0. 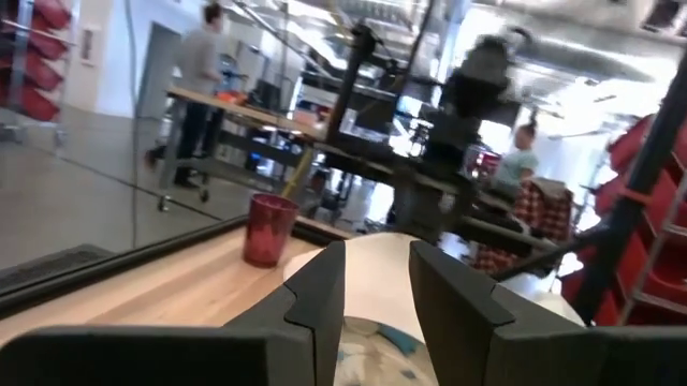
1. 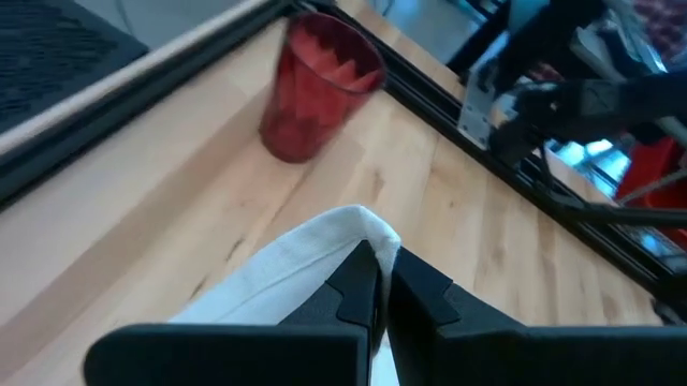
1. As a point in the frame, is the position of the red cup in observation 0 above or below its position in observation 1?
below
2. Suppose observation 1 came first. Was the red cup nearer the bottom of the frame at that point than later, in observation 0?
no
